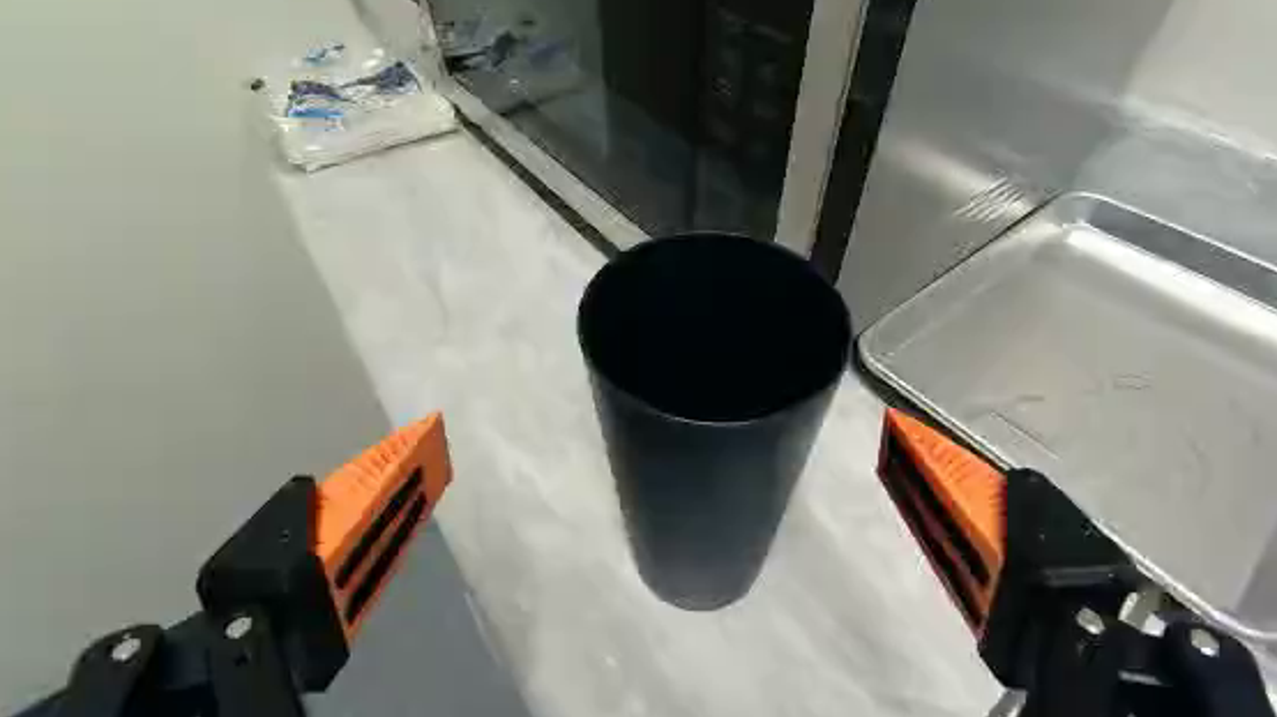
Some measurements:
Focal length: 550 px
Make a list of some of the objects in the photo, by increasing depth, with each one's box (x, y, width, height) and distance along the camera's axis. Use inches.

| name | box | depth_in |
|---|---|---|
| black cup | [579, 233, 274, 376] | 9.6 |
| clear plastic packet | [265, 44, 191, 127] | 24.3 |

